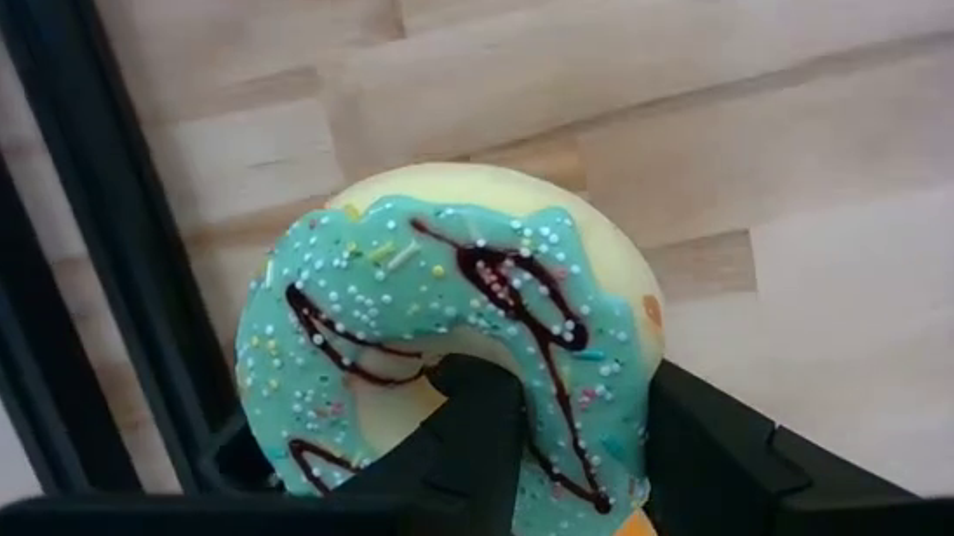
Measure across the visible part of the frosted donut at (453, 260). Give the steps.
Real size ≈ 6.7 cm
Opposite edges: (254, 278), (644, 418)
Apparent size = √((644 − 254)² + (418 − 278)²) = 414 px
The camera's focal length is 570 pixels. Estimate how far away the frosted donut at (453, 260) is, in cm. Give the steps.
Depth = focal length × real size ÷ apparent size = 570 × 6.7 ÷ 414 = 9.2 cm
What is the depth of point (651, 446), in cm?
9.4
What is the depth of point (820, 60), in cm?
17.5
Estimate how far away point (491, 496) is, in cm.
7.0
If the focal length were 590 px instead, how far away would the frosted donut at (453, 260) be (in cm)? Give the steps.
Depth = focal length × real size ÷ apparent size = 590 × 6.7 ÷ 414 = 9.5 cm
